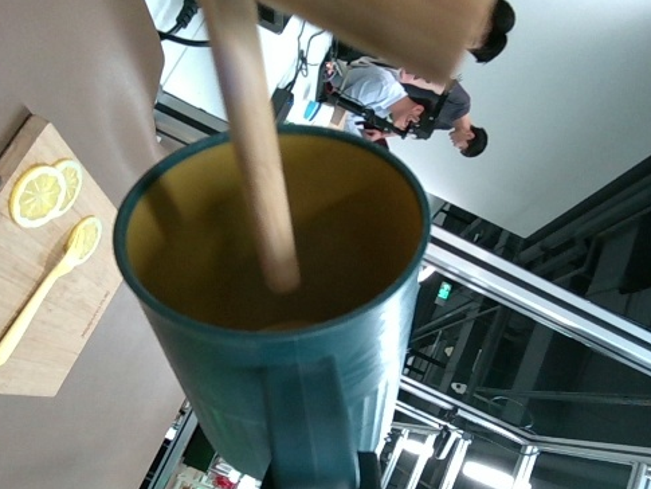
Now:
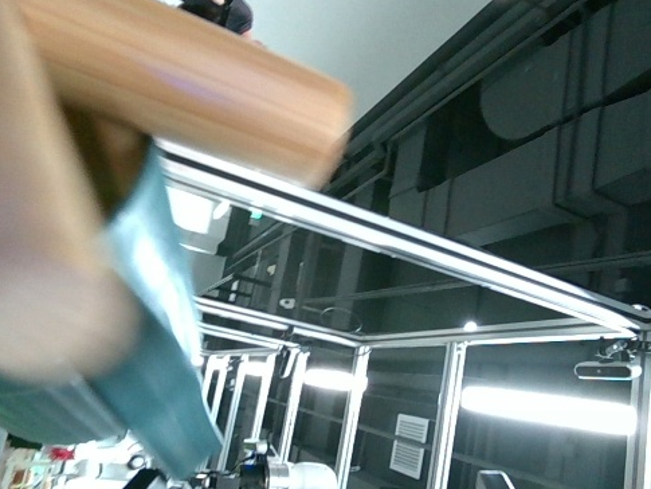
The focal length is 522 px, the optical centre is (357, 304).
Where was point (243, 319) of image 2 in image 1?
[412, 391]
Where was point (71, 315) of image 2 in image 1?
moved
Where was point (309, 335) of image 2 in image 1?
[474, 421]
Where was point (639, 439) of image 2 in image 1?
out of view
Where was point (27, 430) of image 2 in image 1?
moved
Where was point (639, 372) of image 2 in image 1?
out of view
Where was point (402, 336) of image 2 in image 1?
[578, 444]
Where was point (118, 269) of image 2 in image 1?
moved
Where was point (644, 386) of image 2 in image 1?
out of view
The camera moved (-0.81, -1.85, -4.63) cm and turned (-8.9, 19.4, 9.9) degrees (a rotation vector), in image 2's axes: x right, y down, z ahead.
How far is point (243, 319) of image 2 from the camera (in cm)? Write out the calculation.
Match in image 1: (412, 391)
Lens distortion: small
Corrected for the turn = (412, 391) rotated by (8.9, -19.4, -9.9) degrees = (241, 314)
Disparity in y = 314 - 319 = -5 px, too small to triangulate
Estimated depth ≈ 181.7 cm
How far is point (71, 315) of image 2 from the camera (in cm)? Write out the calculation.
Match in image 1: it moved, so can't triangulate
Estimated depth ≈ 9.5 cm
